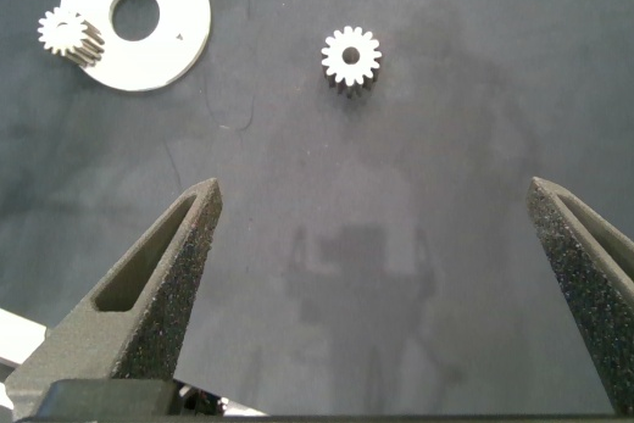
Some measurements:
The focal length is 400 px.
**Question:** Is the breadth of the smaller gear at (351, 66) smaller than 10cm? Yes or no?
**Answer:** Yes.

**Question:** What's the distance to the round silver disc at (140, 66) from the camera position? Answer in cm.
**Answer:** 35.8cm.

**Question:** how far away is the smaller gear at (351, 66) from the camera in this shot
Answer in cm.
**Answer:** 32.7cm.

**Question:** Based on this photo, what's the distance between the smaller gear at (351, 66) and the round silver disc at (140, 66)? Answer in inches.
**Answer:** 7.6in.

